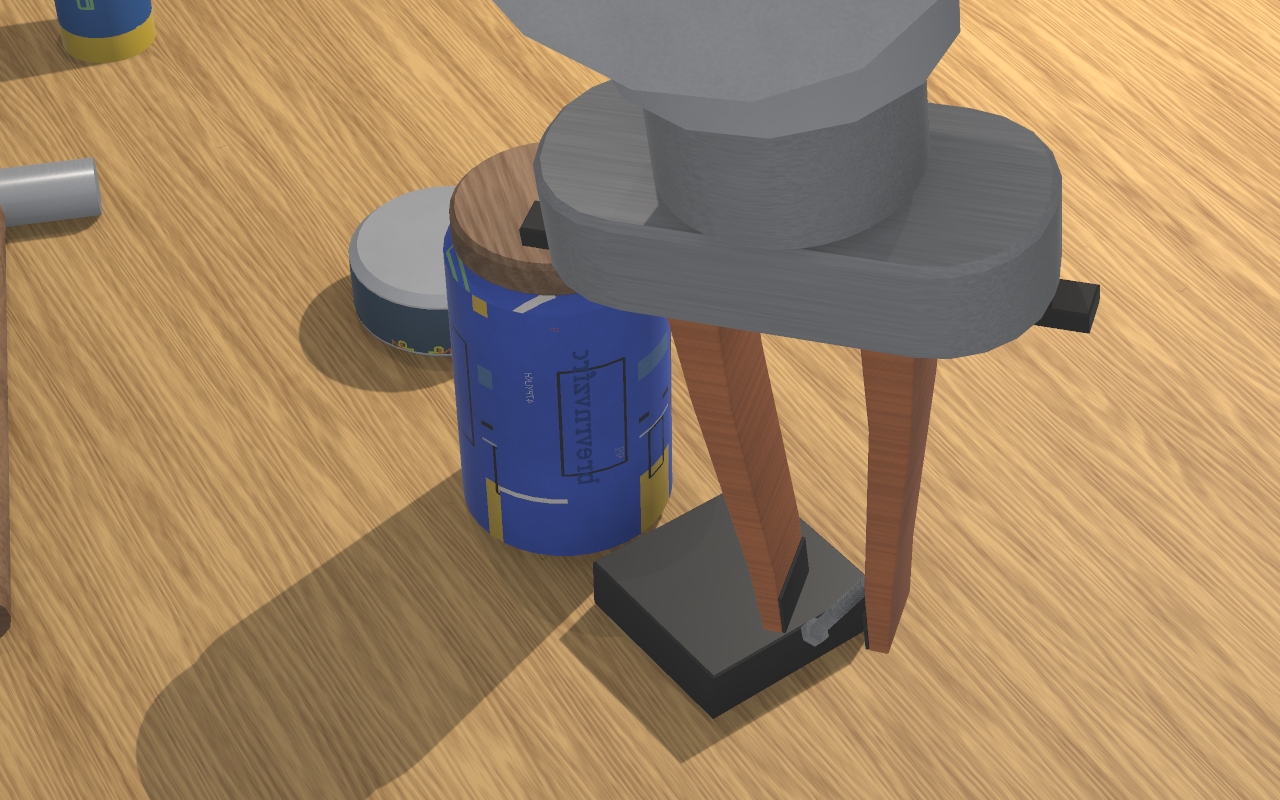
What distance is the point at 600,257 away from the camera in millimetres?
553

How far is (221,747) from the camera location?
0.953 m

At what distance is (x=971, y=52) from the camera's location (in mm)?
1286

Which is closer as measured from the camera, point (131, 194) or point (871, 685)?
point (871, 685)

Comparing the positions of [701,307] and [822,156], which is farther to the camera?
[701,307]

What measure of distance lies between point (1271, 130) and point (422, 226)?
1.367ft

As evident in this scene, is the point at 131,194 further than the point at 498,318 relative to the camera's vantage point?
Yes

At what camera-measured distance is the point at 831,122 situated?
19.50 inches

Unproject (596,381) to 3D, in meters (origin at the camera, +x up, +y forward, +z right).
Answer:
(0.007, 0.959, -0.016)

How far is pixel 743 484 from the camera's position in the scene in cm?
61.9

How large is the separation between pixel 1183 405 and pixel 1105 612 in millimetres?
130

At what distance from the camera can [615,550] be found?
994 millimetres

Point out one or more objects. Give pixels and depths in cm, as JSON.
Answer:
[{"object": "box", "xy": [714, 606], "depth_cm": 97.1}]

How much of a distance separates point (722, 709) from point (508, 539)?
12.0 cm

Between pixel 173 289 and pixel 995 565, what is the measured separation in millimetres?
395

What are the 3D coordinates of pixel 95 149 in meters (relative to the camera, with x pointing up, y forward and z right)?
(0.121, 1.236, -0.263)

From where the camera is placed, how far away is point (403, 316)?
1101 millimetres

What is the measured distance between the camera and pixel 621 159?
0.559 m
